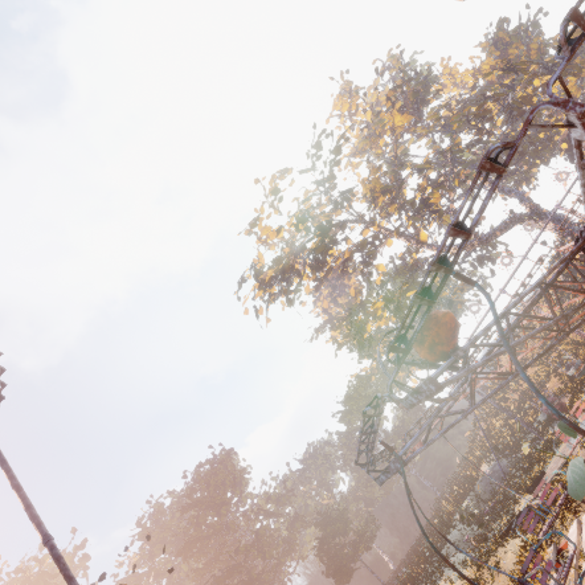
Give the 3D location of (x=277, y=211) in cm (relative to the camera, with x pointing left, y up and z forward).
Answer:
(116, 685, 3475)

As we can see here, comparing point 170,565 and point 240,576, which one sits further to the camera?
point 170,565

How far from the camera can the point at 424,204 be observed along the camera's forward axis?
33013 mm

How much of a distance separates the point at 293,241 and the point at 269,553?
36.4m

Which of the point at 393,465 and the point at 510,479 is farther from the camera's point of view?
the point at 510,479

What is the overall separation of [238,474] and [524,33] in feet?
239

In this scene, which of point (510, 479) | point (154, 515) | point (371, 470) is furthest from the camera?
point (154, 515)

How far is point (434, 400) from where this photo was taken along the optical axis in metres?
4.26

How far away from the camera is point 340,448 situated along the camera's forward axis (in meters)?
60.6

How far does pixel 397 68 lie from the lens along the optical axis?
44.6 meters

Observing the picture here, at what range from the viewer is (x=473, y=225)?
303 cm

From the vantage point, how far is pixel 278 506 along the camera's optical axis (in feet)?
192

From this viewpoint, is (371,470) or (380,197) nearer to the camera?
(371,470)

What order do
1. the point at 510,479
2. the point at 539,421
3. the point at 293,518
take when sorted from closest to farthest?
the point at 510,479, the point at 539,421, the point at 293,518

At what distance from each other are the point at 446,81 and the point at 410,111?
23.8 meters

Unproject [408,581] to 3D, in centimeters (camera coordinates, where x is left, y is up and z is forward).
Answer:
(-732, -1796, 2720)

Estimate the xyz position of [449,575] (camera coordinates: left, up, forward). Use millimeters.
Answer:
(-6425, -11405, 17628)

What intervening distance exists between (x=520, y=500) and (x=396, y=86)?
43.0 metres

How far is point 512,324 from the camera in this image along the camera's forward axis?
245 inches

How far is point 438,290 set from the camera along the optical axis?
331 cm

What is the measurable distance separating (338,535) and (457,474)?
44.5 feet

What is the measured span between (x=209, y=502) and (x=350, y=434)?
20520 mm

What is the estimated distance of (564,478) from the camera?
13.4m
